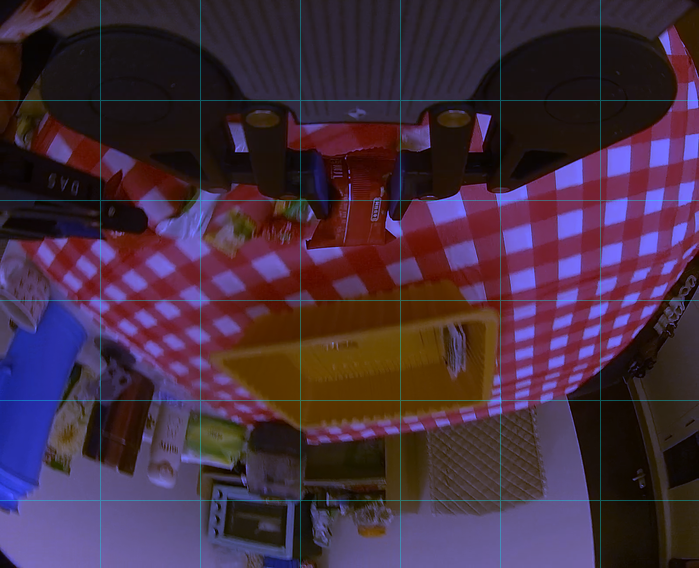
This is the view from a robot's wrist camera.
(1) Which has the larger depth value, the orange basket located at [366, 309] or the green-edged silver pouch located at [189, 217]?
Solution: orange basket
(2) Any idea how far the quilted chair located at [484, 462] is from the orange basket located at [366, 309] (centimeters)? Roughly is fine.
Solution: 103
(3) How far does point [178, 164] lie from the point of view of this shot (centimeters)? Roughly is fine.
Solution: 8
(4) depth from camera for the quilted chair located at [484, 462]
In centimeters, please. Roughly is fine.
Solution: 100
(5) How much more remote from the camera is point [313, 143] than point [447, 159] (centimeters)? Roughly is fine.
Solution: 13
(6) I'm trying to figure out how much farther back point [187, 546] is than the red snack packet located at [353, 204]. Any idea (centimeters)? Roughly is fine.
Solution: 79
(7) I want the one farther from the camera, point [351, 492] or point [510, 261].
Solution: point [351, 492]
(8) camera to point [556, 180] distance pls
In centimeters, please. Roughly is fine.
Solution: 22
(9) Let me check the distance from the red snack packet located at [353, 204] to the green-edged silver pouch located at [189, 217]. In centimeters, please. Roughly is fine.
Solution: 16
